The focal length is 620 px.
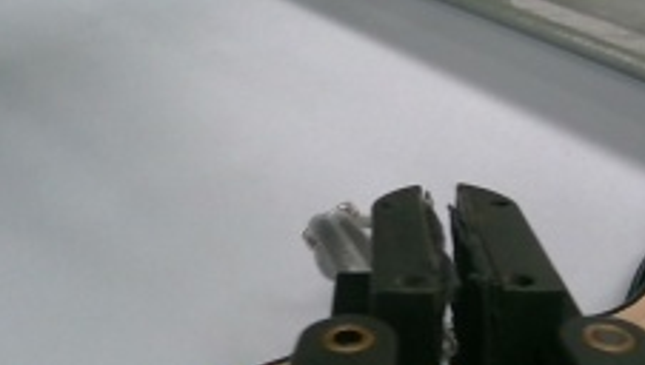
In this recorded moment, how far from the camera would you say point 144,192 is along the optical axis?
0.274 metres

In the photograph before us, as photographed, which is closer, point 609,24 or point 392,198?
point 392,198

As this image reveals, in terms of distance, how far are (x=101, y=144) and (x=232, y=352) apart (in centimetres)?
13.7

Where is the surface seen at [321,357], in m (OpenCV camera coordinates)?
(0.000, 0.019, 0.068)

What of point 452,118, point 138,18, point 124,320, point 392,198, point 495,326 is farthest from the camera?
point 138,18

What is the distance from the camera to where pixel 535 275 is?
0.078 m

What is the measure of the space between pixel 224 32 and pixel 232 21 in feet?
0.035

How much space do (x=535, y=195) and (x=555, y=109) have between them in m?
0.050

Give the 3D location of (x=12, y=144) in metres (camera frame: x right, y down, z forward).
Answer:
(-0.147, -0.018, 0.315)

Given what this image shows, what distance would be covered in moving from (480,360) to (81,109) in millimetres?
288

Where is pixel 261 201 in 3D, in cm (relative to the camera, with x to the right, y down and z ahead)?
(-2.4, 0.8, 25.6)

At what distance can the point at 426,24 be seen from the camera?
1.039ft

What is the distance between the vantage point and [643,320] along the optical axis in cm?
16.2

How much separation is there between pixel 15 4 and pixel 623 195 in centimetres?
37.8

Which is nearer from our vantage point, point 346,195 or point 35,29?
point 346,195

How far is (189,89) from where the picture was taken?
317mm

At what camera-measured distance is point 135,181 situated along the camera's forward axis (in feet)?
0.916

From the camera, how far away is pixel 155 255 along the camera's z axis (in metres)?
0.248

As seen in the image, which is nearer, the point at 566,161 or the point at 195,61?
the point at 566,161

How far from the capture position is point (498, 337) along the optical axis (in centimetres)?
7.6

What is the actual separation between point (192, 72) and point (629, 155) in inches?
8.37

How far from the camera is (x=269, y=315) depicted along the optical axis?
218mm

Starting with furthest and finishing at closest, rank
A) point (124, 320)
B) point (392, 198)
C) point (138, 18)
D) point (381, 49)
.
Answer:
1. point (138, 18)
2. point (381, 49)
3. point (124, 320)
4. point (392, 198)
